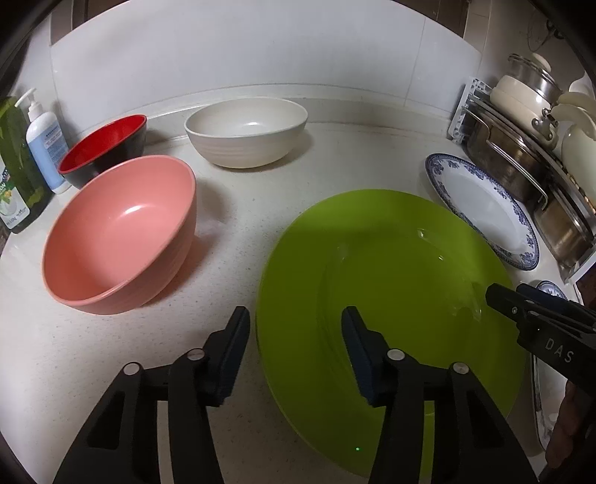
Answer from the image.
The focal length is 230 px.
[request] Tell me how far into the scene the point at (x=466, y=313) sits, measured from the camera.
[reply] around 14.0 cm
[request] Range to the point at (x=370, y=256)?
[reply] around 16.3 cm
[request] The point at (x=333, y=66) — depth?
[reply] around 25.4 cm
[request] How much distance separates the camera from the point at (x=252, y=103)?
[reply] around 24.1 cm
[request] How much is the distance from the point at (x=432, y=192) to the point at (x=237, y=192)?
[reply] around 22.2 cm
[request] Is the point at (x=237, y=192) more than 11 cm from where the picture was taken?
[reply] yes
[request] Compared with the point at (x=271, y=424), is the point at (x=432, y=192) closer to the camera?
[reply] no
